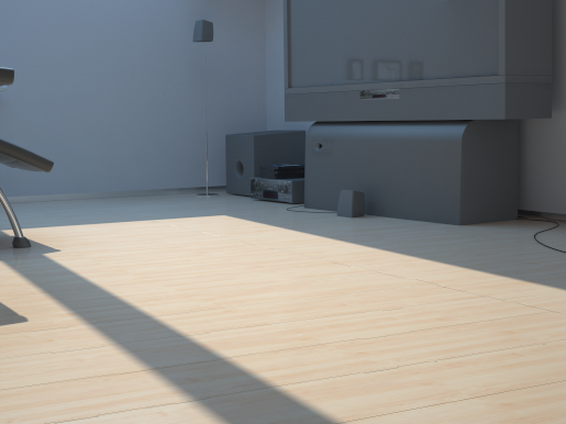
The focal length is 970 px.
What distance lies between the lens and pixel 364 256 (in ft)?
11.9

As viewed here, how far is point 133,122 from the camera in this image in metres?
6.55

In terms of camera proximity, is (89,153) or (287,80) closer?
(287,80)

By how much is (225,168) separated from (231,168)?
35 centimetres

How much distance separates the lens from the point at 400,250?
149 inches

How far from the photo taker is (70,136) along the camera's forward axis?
20.8 feet

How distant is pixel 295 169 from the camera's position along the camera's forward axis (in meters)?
6.02

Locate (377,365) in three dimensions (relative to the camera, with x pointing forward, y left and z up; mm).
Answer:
(2058, -195, -318)

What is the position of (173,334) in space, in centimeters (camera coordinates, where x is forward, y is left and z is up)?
(235, 27, -30)

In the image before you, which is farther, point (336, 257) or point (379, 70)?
point (379, 70)

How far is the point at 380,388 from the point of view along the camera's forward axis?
1885 millimetres

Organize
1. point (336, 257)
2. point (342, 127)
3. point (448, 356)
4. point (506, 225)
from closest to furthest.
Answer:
point (448, 356) < point (336, 257) < point (506, 225) < point (342, 127)

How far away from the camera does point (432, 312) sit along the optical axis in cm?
260

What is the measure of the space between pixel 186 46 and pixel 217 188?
1022 mm

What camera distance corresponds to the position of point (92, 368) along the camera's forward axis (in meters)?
2.04

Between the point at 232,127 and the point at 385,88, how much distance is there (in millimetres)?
2097

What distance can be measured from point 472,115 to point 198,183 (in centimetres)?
271

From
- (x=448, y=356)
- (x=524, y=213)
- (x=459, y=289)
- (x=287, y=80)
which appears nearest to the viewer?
(x=448, y=356)

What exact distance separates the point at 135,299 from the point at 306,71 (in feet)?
9.94

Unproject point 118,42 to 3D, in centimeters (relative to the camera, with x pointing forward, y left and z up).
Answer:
(645, 111, 114)

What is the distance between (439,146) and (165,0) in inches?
106

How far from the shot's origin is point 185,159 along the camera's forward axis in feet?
22.2

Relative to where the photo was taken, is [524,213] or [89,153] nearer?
[524,213]
